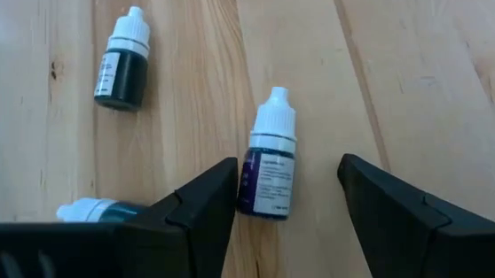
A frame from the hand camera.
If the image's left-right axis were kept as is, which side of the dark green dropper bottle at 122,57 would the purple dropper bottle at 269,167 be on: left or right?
right
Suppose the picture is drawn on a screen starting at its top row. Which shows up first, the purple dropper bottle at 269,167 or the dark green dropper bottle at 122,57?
the dark green dropper bottle
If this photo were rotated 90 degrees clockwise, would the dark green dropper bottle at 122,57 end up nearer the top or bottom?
top
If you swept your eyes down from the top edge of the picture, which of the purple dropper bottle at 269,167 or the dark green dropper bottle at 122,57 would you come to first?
the dark green dropper bottle
